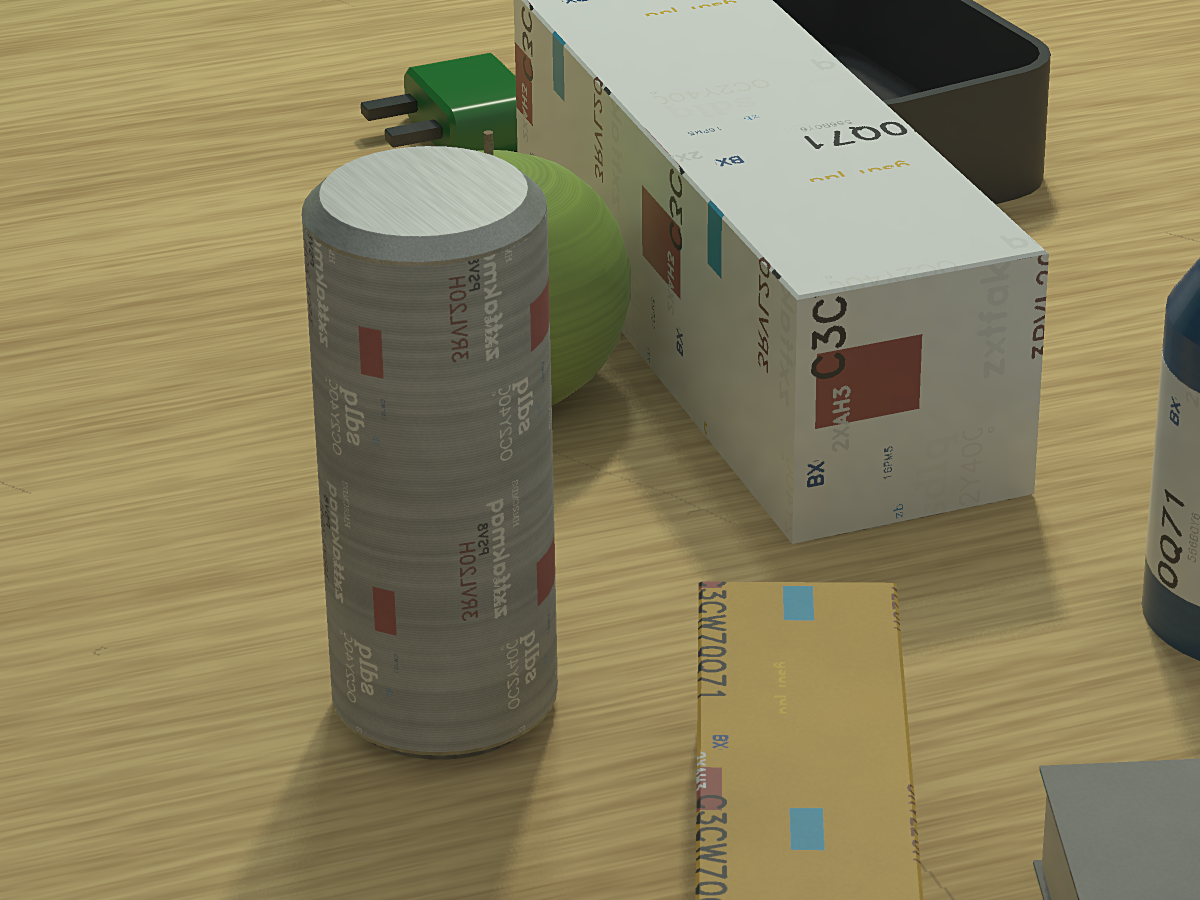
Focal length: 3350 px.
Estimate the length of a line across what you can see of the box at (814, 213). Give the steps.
Actual size: about 10.1 cm
Edges: (640, 354), (916, 132)
Size in pixels = sqrt((916 - 640)^2 + (354 - 132)^2) = 354 px
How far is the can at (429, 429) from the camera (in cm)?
76.5
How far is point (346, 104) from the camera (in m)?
1.091
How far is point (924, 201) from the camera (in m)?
0.860
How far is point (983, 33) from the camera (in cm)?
104.5
